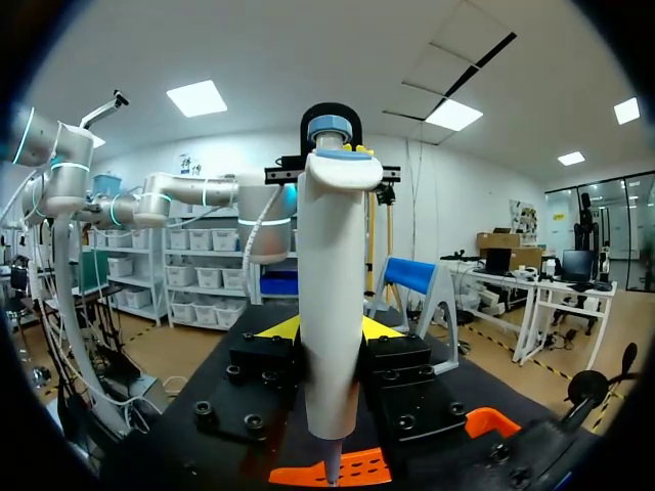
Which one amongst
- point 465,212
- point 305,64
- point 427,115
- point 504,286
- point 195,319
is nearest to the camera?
point 305,64

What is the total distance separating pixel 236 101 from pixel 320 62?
1.100 meters

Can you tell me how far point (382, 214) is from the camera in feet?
9.115

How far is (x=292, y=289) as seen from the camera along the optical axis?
2.116m

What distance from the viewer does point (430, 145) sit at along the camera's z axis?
2.971 metres

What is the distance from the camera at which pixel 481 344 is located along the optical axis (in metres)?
1.666

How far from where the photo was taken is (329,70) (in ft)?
5.047

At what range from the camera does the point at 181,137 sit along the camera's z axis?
2434 millimetres

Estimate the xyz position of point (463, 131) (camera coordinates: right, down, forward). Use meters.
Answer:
(1.903, -1.569, 2.425)

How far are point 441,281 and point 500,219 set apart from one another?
4054 mm

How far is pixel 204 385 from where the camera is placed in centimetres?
33.3

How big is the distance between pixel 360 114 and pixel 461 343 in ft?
9.455

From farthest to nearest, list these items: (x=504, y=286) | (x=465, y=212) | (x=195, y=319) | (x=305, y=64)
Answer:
(x=465, y=212) > (x=504, y=286) > (x=195, y=319) > (x=305, y=64)

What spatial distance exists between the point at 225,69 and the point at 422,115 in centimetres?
227.7

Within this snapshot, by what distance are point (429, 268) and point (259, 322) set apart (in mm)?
654

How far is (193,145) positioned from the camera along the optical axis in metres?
2.525

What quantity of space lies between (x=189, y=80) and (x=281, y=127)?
1493 mm

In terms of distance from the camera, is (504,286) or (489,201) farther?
(489,201)

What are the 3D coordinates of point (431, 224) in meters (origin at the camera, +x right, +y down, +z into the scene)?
(1.456, -0.220, 2.928)

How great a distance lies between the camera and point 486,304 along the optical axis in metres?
2.439

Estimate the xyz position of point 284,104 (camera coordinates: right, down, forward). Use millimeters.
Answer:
(-555, -1560, 2112)

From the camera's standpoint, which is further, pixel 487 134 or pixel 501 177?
pixel 501 177
